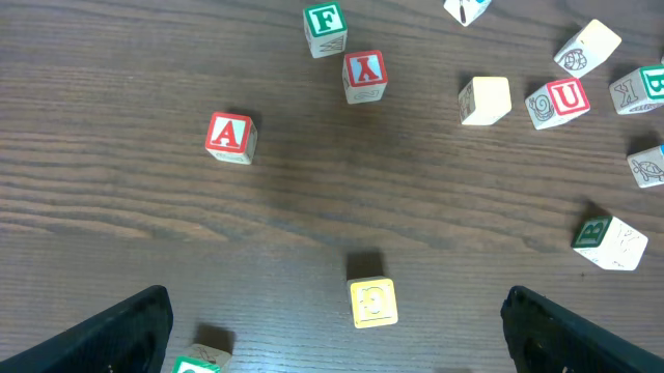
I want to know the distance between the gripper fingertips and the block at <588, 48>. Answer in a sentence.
The gap from the gripper tips to the block at <588, 48> is around 32.2 cm.
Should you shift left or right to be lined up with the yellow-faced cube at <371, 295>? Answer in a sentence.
Compared with the jaws, the yellow-faced cube at <371, 295> is off to the right.
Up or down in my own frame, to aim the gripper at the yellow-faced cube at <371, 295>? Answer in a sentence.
For pointing at the yellow-faced cube at <371, 295>, the required vertical shift in the gripper's own frame is down.
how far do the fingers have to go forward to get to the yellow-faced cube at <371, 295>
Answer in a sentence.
Along the tool axis, the yellow-faced cube at <371, 295> sits beyond the tool tip by 10.4 cm.
